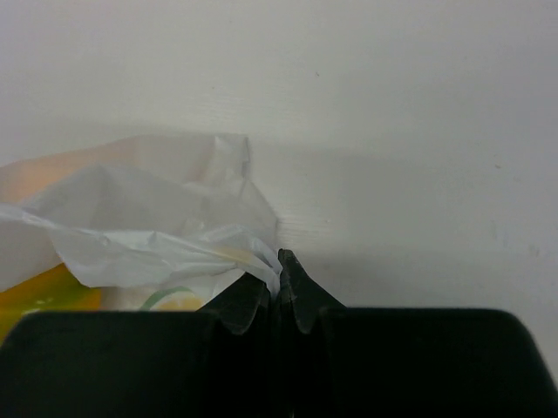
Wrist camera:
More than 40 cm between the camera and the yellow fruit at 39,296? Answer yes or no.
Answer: no
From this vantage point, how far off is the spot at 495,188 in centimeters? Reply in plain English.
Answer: Approximately 28.7 cm.
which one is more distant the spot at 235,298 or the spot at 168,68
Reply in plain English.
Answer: The spot at 168,68 is further.
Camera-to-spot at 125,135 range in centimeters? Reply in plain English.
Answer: Estimated at 31.6 cm.
